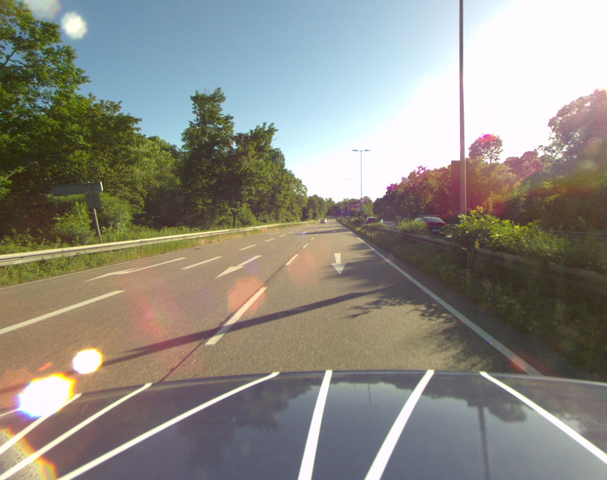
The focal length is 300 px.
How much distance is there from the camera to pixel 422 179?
68094 mm

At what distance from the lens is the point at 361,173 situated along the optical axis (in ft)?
124

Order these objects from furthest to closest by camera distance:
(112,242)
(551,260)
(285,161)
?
(285,161) → (112,242) → (551,260)

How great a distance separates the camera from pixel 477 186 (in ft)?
116

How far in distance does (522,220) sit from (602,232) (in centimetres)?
1133

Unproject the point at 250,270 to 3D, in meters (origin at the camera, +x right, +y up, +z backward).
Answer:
(-1.70, -0.97, -10.26)

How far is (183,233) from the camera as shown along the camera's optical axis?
60.8ft

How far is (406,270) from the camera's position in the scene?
899 cm

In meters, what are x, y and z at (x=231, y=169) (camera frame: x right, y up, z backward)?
(-6.38, 6.46, -27.54)

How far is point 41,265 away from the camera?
10180mm

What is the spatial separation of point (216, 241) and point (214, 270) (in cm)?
1197

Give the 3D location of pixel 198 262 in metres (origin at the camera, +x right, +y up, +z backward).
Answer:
(-4.24, -0.87, -12.98)

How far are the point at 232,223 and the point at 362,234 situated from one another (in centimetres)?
1620

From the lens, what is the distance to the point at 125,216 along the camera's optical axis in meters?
18.4

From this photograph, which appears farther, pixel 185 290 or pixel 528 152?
pixel 528 152

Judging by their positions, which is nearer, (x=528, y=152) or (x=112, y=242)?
(x=112, y=242)

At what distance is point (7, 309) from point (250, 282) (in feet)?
16.1

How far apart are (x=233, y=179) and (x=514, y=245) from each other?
2548cm

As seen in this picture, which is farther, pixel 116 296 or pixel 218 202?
pixel 218 202

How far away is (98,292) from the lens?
8.12 meters

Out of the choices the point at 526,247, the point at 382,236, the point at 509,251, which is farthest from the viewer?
the point at 382,236

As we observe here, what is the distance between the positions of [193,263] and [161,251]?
3831 millimetres

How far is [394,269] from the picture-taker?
356 inches
